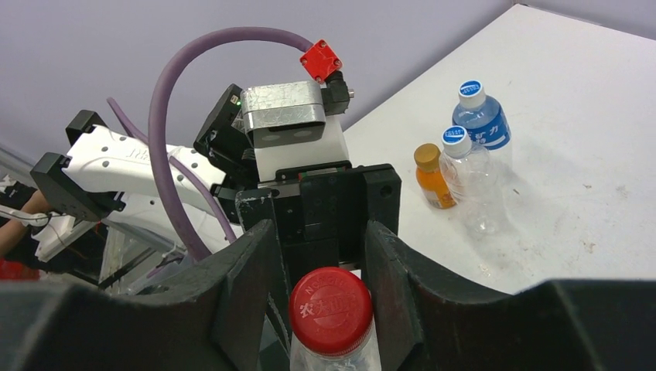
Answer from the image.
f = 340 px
Operator: A tight bounding box around the red cap @ column 331, row 311 must grow to also include the blue-and-white bottle cap @ column 470, row 92. Which side edge has to be pushed outward, the right or left one?
Robot: right
Operator: If you rotated the image a half turn, which side of the blue-labelled bottle @ column 479, row 116 would the red cap @ column 331, row 311 be on, left or right?
Robot: right
Operator: If pixels are streamed from the bottom row upward, does the blue-labelled bottle @ column 479, row 116 arrive after the red cap @ column 331, row 311?
Robot: yes
Operator: If a photographer sorted just the blue-and-white bottle cap @ column 470, row 92 and the red cap @ column 331, row 311 into near and far layers, would the red cap @ column 331, row 311 go in the foreground or the background?
Robot: the foreground
